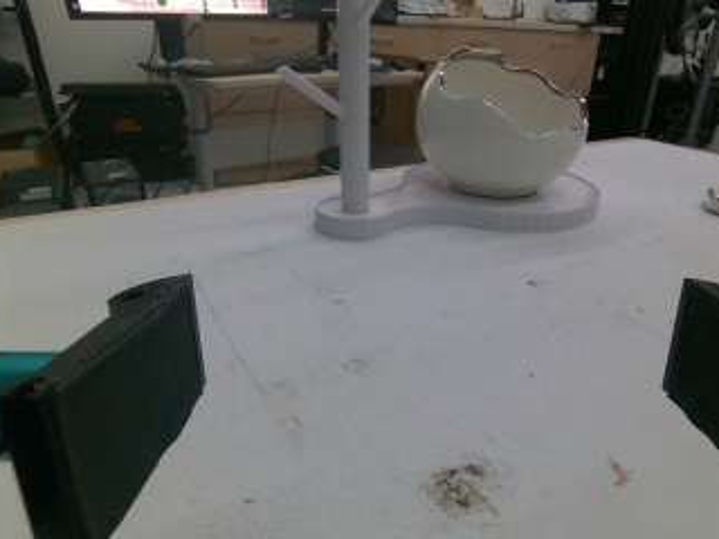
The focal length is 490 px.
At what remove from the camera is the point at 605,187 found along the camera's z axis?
464 mm

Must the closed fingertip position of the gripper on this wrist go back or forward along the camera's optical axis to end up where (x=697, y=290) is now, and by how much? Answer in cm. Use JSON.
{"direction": "back", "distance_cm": 3.0}

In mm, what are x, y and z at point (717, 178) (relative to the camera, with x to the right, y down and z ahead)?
(383, -97, 498)

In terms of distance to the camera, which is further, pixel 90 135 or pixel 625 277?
pixel 90 135

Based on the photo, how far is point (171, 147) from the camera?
95.00 inches

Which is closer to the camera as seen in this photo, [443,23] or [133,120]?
[133,120]

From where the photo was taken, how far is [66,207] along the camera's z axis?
4.443 feet

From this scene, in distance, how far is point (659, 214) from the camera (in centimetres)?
39.5

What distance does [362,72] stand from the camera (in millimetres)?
310

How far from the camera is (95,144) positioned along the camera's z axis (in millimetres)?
2366

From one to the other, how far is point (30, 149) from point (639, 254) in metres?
2.35

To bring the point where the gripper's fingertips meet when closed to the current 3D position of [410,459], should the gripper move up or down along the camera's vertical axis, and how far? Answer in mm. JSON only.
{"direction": "down", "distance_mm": 58}

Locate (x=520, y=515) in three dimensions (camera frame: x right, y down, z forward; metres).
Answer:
(0.050, 0.076, 0.147)

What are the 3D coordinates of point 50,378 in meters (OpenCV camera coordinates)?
(-0.035, 0.012, 0.057)

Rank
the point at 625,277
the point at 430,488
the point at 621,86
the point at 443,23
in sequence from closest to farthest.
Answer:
the point at 430,488 < the point at 625,277 < the point at 443,23 < the point at 621,86

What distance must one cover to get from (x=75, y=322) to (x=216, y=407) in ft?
0.34

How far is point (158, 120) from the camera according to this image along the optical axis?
2.35 metres

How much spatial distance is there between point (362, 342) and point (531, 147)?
8.01 inches

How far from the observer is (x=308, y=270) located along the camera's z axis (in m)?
0.30

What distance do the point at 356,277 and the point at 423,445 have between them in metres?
0.13

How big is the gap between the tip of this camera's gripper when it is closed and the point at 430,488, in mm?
78

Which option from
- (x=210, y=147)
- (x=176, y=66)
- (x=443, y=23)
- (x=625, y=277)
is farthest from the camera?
(x=443, y=23)

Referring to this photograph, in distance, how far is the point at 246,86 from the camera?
137.0 centimetres

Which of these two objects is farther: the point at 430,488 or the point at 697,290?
the point at 430,488

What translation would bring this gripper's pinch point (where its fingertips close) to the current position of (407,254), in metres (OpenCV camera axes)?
(0.016, -0.017, 0.206)

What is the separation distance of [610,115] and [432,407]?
3.26 metres

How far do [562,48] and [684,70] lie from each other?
3.203ft
